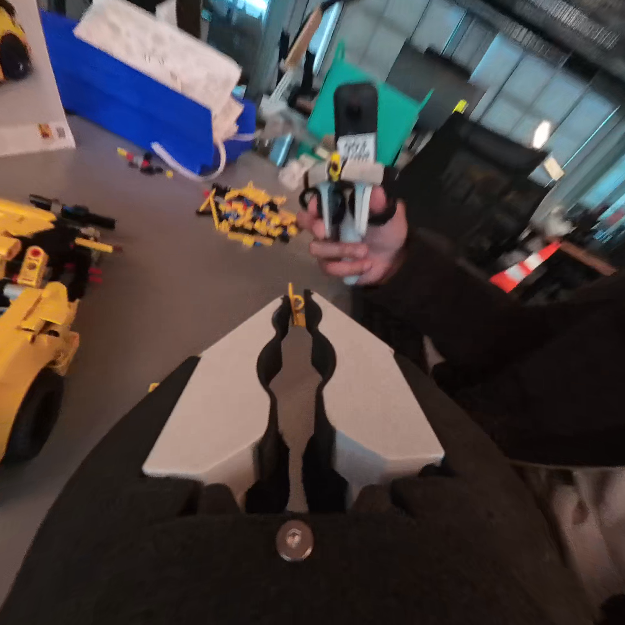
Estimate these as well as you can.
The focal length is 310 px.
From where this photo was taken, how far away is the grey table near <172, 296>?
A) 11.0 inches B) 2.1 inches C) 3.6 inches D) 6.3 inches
A) 11.0 inches
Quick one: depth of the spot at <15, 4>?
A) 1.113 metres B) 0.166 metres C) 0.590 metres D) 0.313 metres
D) 0.313 metres
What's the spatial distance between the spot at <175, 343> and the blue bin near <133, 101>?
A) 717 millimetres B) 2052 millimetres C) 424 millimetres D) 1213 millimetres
C) 424 millimetres
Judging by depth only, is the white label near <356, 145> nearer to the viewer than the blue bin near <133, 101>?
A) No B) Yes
B) Yes
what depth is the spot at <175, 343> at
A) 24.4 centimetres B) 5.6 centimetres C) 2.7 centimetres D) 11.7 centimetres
A) 24.4 centimetres
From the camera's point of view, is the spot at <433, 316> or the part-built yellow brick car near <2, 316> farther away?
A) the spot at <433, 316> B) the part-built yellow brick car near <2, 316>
A) the spot at <433, 316>
